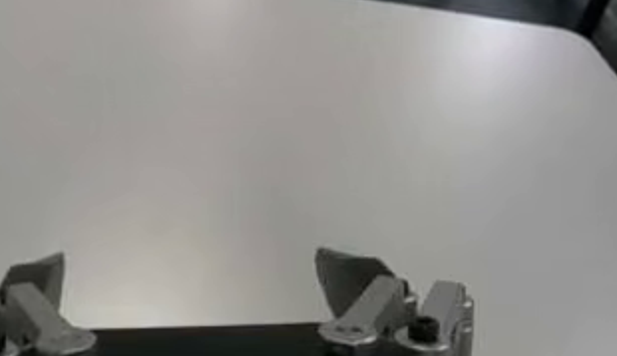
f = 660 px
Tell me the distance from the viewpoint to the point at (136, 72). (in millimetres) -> It's 423 mm away.
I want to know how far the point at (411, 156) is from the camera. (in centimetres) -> Depth: 41 cm.
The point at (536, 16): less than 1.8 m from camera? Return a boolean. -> false
